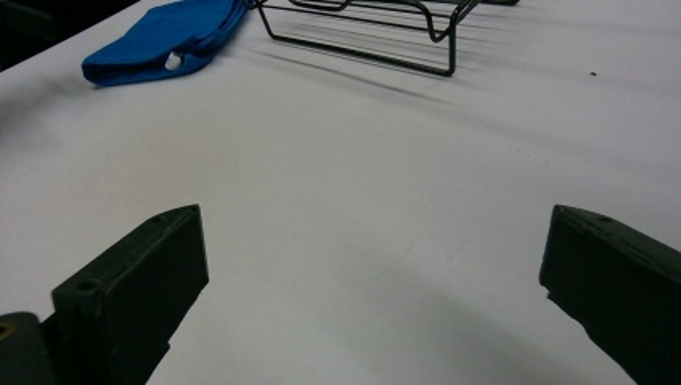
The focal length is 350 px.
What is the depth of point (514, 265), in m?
0.145
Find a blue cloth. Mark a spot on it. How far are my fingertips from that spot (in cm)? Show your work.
Where the fingertips would meet: at (367, 212), depth ≈ 11.2 cm
Blue cloth: at (185, 28), depth ≈ 38.8 cm
Forward = object depth − fingertip depth = 38.8 − 11.2 = 27.6 cm
Right of the fingertips ≈ -18.2 cm
Down from the fingertips ≈ -19.1 cm
Total distance = √(forward² + right² + down²) = √(27.6² + (-18.2)² + (-19.1)²) = 38.2 cm
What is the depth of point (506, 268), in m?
0.145
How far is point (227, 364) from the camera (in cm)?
14.6
